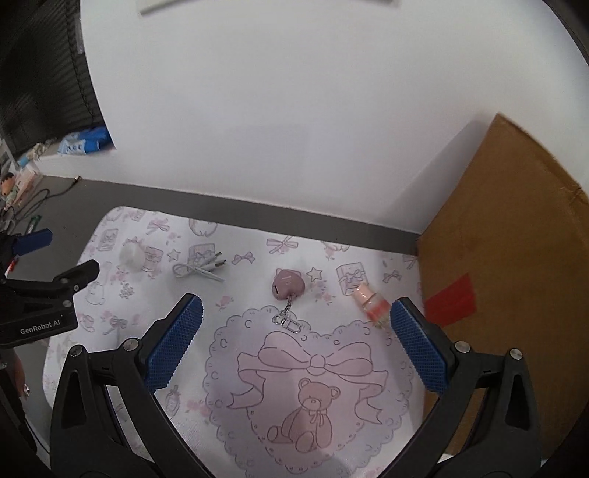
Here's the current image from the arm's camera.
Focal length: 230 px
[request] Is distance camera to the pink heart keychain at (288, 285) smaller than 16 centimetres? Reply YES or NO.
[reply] NO
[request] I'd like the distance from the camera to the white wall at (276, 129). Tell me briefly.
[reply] I'd estimate 24.2 centimetres.
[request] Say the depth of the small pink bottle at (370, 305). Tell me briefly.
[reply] I'd estimate 23.9 centimetres.
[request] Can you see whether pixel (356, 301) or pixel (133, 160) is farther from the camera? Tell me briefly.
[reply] Pixel (133, 160) is further.
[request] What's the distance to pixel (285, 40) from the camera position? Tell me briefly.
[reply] Roughly 15.3 centimetres from the viewpoint.
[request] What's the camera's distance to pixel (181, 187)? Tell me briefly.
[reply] Looks like 34.9 centimetres.
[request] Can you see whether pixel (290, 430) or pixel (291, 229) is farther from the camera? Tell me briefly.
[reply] Pixel (291, 229), it's more distant.
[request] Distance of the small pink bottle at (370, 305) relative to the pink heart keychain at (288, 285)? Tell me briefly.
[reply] Estimated: 9.7 centimetres.
